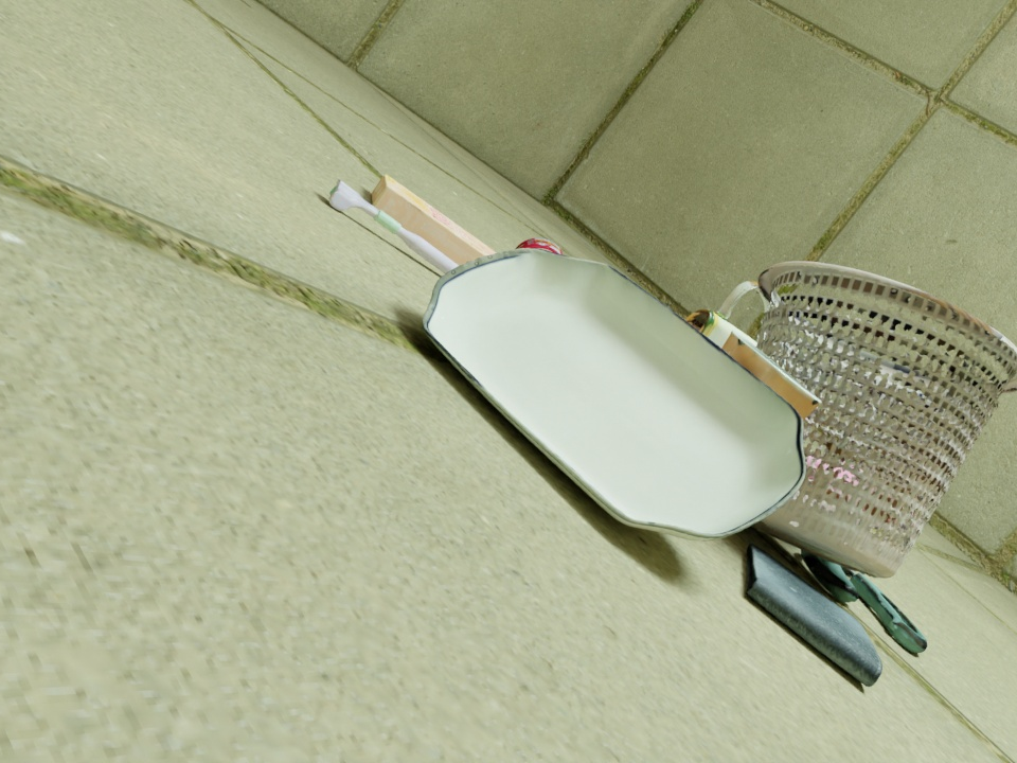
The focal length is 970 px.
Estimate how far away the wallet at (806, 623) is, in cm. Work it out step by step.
Edge pixels: (747, 565), (882, 670)
Physical size ≈ 11.4 cm
Size in pixels = sqrt((882 - 747)^2 + (670 - 565)^2) = 171 px
Depth = focal length * physical size / size in pixels = 970 * 11.4 / 171 = 64.7 cm
